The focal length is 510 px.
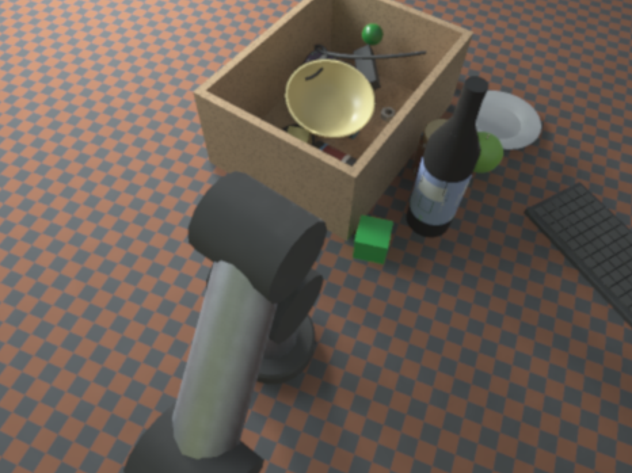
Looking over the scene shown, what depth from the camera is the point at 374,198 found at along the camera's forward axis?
0.875 m

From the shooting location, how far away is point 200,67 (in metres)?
1.077

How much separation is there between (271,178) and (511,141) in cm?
47.1

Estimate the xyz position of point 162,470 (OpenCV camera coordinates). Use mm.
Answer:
(-142, 217, 480)

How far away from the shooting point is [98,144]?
37.65 inches

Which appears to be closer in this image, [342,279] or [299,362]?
[299,362]

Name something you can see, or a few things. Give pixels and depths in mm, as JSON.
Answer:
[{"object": "block", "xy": [372, 239], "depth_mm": 795}, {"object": "bottle", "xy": [448, 164], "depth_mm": 703}, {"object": "plate", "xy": [509, 119], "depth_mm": 1005}]

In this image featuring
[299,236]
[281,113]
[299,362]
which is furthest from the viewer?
[281,113]

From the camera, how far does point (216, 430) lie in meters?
0.483

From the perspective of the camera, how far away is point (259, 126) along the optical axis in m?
0.757

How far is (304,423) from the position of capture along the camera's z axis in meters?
0.699

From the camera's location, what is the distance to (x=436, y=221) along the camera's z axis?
81.8 cm

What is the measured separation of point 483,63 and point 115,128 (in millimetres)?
783

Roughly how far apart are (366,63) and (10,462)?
2.734 feet

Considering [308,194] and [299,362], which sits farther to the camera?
[308,194]

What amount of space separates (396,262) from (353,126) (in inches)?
9.88

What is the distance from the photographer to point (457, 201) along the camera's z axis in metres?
0.784

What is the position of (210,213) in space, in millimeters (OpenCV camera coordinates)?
(-97, -22, 471)
